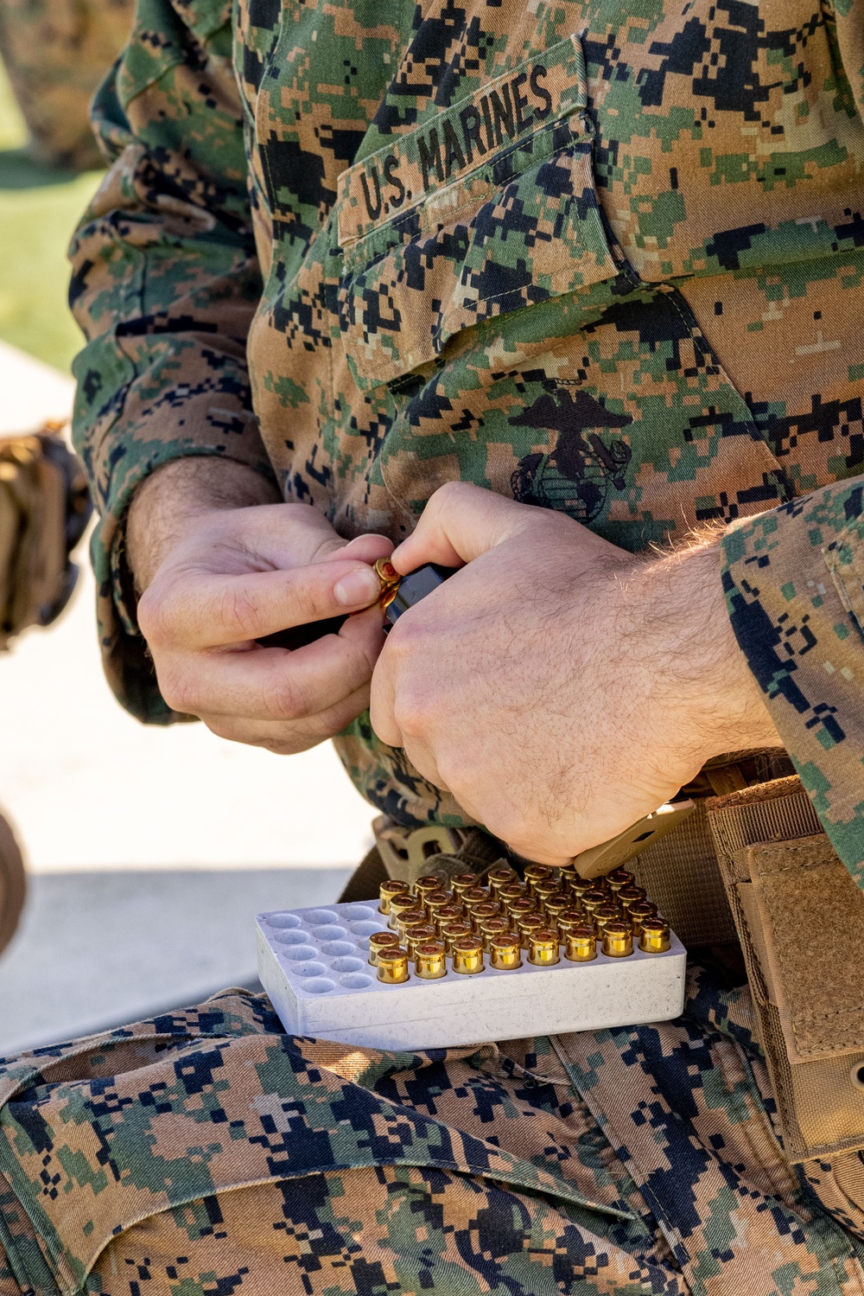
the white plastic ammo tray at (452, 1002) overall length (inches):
5
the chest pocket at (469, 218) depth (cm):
71
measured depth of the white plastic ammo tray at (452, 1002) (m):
0.68
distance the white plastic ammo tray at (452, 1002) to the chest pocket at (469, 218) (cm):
26
